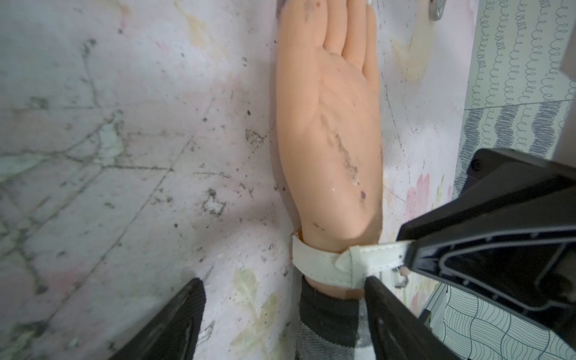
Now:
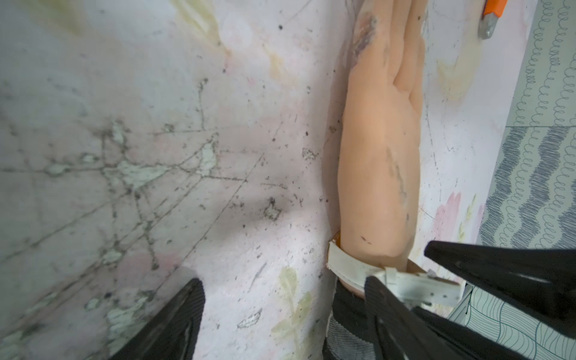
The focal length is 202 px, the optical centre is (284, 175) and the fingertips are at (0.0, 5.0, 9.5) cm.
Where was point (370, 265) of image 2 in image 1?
[331, 252]
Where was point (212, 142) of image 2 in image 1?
[114, 123]
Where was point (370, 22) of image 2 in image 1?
out of view
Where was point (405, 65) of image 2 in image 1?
[351, 36]
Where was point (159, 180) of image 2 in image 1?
[31, 173]
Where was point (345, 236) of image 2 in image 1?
[303, 226]
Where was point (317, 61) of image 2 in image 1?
[251, 29]
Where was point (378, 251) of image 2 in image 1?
[334, 235]
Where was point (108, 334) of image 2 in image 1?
out of view
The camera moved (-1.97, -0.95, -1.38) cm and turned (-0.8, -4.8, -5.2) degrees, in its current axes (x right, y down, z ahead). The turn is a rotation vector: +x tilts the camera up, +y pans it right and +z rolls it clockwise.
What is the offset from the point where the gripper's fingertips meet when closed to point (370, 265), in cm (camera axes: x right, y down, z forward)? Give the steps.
Same point in image 1: (331, 252)
Lens distortion: small
Corrected for the turn = (331, 252) rotated by (0.8, 4.8, 5.2) degrees = (342, 255)
Parallax in x = 342 - 370 = -28 px
Pixels from centre = 342 - 284 = 58 px
Depth = (focal length * move right - pixels from centre * move ahead) / parallax = (202 * (-1.97) - 58 * (-1.38)) / (-28) = (-397.94 - (-80.04)) / (-28) = -317.9 / (-28) = 11.4 cm
Right of the camera: about 4.9 cm
Down from the camera: about 4.7 cm
From the fingertips = (right, down, depth) - fingertips = (4.9, 4.7, 11.4) - (0.0, 5.0, 9.5) = (4.9, -0.3, 1.9) cm
Between the fingers? no
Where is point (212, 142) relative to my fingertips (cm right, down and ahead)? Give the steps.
Same point in image 1: (114, 123)
Lens distortion: small
Corrected for the turn = (114, 123) rotated by (0.8, 4.8, 5.2) degrees = (146, 110)
Parallax in x = 146 - 212 = -66 px
Pixels from centre = 146 - 284 = -138 px
Depth = (focal length * move right - pixels from centre * move ahead) / parallax = (202 * (-1.97) - (-138) * (-1.38)) / (-66) = (-397.94 - 190.44) / (-66) = -588.38 / (-66) = 8.9 cm
Right of the camera = (x - centre x) * depth / focal length = (212 - 284) * 8.9 / 202 = -3.2 cm
Down from the camera = (y - centre y) * depth / focal length = (142 - 175) * 8.9 / 202 = -1.5 cm
From the fingertips = (right, down, depth) - fingertips = (-3.2, -1.5, 8.9) - (0.0, 5.0, 9.5) = (-3.2, -6.5, -0.6) cm
Between the fingers? no
